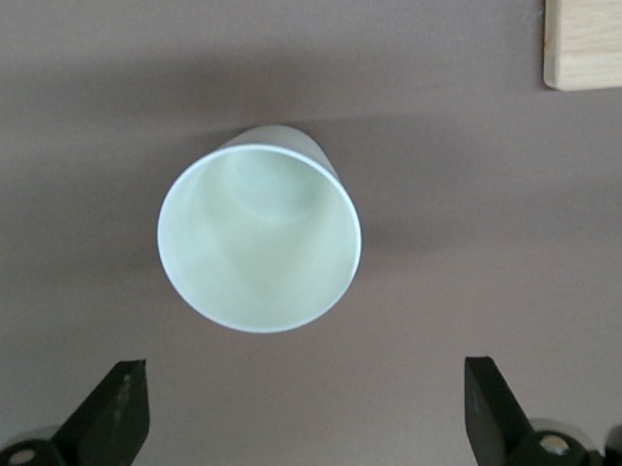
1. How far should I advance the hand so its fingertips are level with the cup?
11.3 centimetres
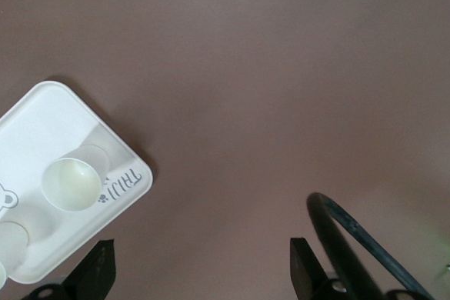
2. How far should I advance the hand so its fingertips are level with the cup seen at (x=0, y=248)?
22.2 centimetres
